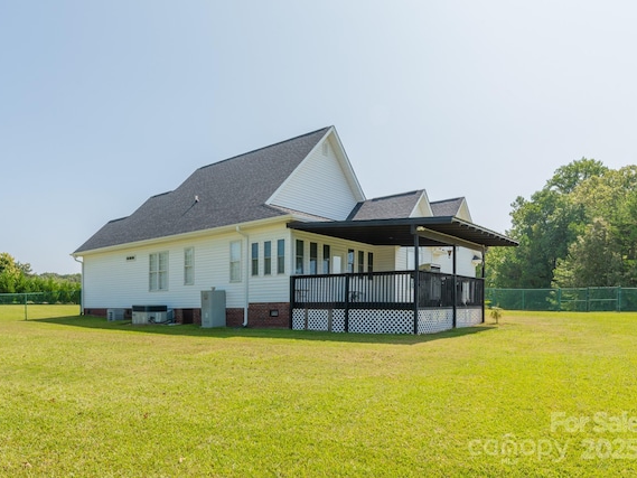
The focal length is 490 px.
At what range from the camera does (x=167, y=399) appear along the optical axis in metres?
5.64

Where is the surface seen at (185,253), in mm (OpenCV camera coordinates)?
(-5262, 574, 19217)

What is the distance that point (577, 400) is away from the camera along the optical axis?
17.7 feet

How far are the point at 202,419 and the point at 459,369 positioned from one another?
3.98 metres

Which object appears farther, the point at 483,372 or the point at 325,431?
the point at 483,372

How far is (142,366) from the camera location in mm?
7745

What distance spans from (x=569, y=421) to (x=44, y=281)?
4494 centimetres

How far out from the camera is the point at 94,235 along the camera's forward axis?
86.2 ft

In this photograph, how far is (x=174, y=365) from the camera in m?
7.85

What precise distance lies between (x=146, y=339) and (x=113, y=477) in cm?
888

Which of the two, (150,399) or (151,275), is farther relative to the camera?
(151,275)

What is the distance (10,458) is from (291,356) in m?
5.03

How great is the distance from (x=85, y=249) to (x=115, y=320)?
5.59 meters

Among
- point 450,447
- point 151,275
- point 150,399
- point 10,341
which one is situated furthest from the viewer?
point 151,275

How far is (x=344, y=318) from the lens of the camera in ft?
46.8

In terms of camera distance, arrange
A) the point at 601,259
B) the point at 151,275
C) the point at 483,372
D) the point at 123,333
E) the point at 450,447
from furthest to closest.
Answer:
the point at 601,259 → the point at 151,275 → the point at 123,333 → the point at 483,372 → the point at 450,447

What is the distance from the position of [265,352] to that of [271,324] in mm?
6721

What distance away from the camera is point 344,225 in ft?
46.5

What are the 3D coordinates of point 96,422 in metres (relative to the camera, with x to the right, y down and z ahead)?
(-2.22, 1.84, 4.85)

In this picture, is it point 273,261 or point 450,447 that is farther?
point 273,261

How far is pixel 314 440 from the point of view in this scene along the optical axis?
172 inches

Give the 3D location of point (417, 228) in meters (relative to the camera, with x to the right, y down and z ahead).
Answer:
(2.65, -0.27, 13.24)

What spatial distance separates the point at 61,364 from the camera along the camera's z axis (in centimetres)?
799
